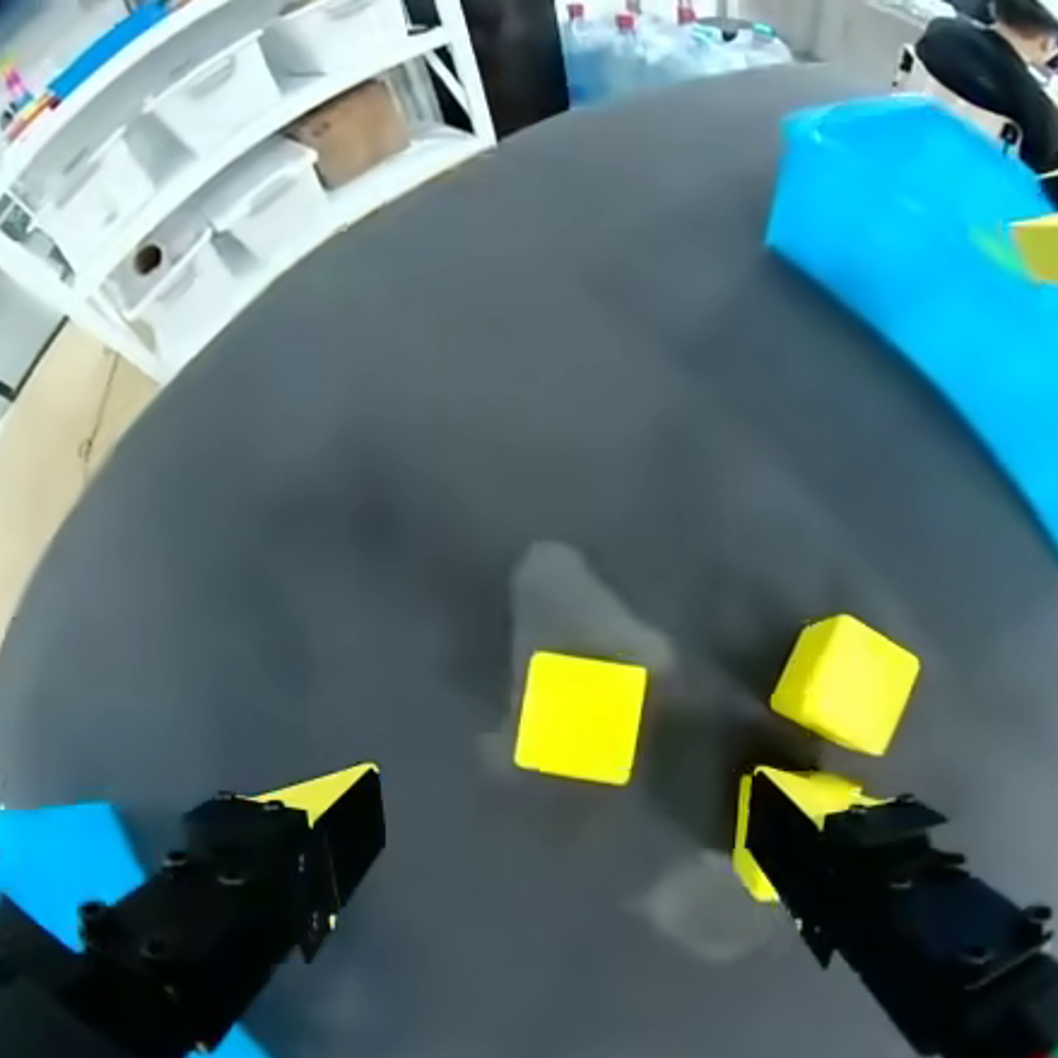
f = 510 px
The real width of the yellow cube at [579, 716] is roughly 31 mm.
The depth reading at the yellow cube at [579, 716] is 127 mm.
